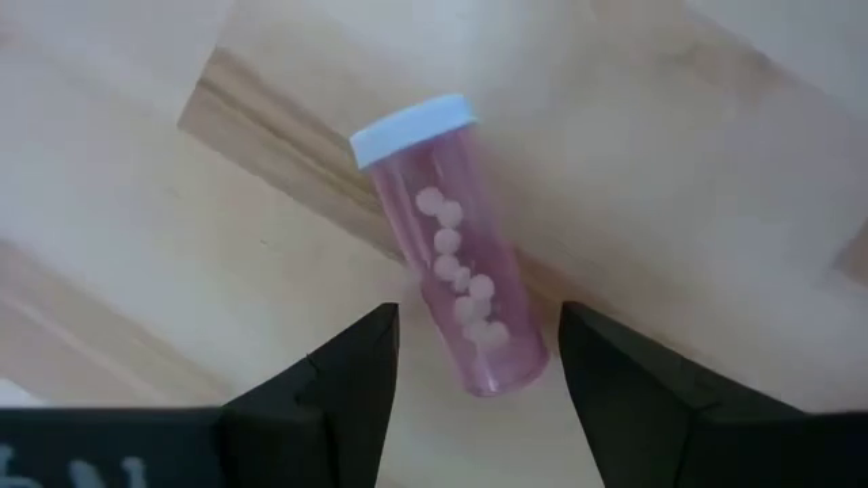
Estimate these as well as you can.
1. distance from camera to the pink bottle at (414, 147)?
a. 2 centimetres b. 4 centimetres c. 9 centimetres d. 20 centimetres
c
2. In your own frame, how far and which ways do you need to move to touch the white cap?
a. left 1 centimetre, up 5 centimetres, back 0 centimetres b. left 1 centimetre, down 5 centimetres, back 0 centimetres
a
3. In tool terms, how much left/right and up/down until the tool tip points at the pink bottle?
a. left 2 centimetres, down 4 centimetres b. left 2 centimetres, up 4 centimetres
b
